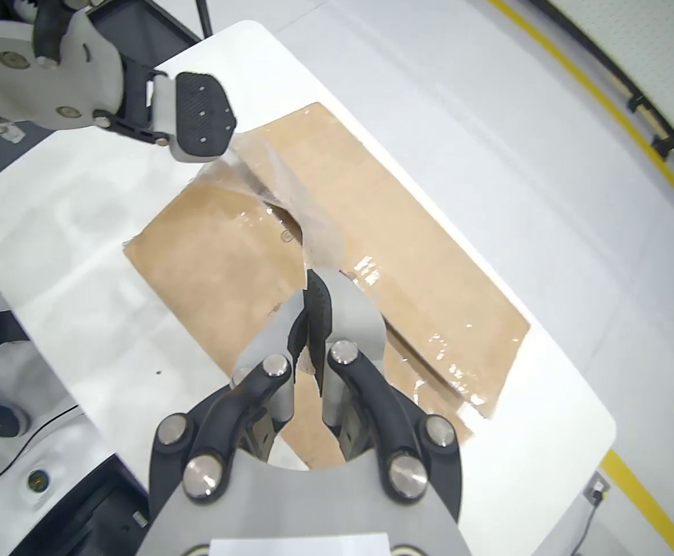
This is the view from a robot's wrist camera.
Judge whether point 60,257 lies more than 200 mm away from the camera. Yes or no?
yes

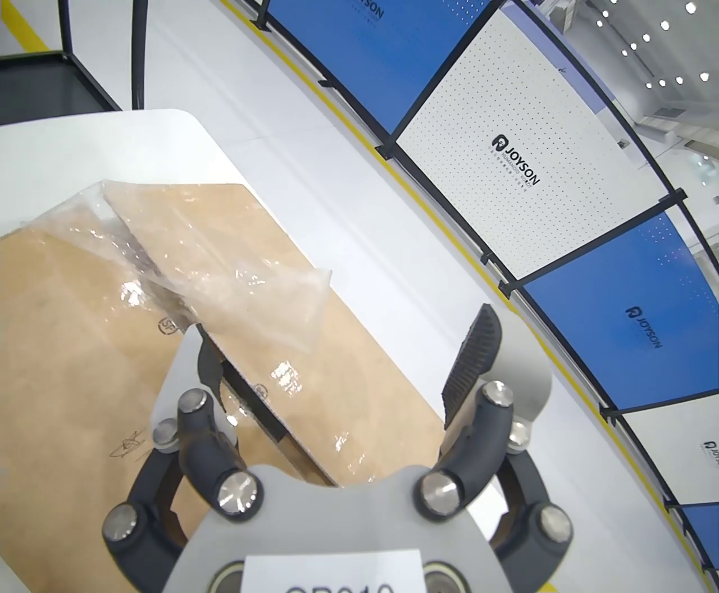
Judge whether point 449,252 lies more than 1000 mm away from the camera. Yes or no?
yes

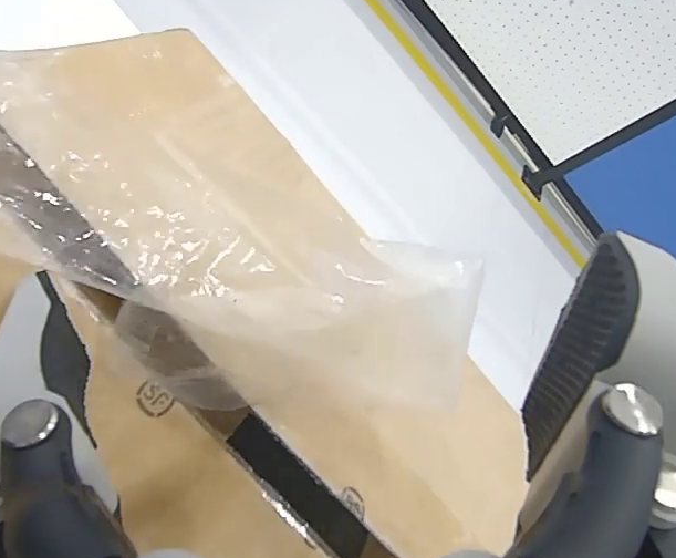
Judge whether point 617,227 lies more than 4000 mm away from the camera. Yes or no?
no

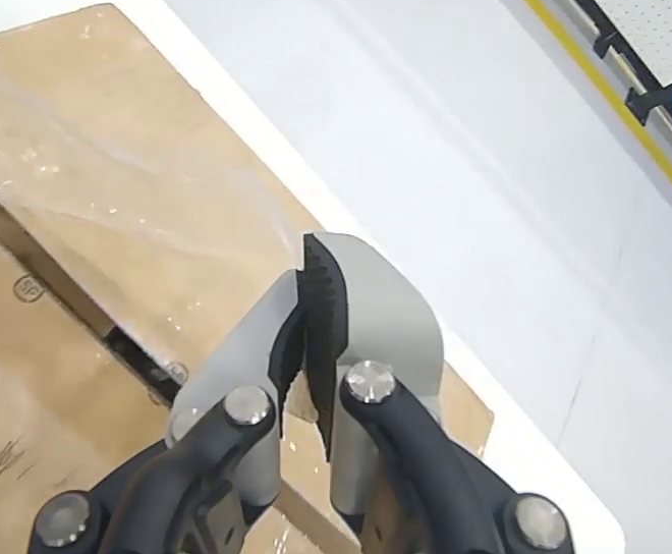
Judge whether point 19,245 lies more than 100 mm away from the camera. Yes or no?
yes

